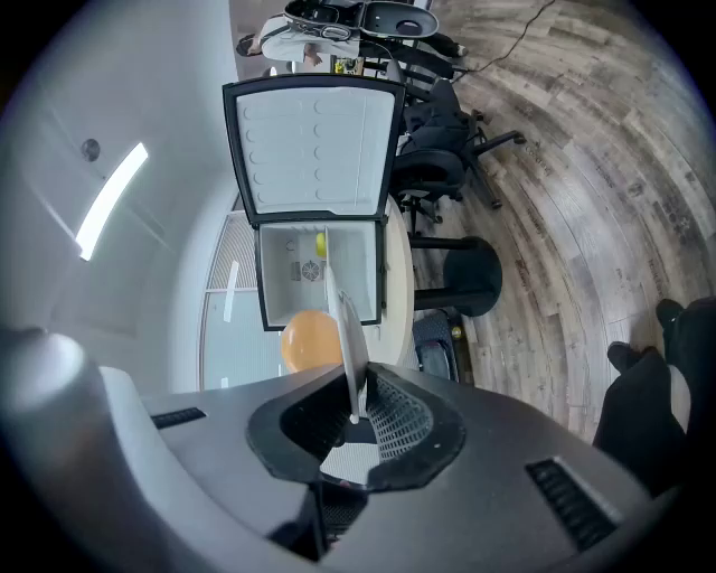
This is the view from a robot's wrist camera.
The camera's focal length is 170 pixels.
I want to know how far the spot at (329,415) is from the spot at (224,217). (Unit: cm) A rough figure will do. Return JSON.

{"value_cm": 266}

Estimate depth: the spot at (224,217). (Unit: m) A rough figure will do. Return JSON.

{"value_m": 1.79}

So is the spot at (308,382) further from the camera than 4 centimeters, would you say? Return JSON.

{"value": true}

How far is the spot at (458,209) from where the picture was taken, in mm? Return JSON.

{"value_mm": 1068}

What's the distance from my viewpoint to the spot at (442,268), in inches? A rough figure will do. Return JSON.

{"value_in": 51}

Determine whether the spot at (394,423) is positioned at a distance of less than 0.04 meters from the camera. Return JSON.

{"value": false}

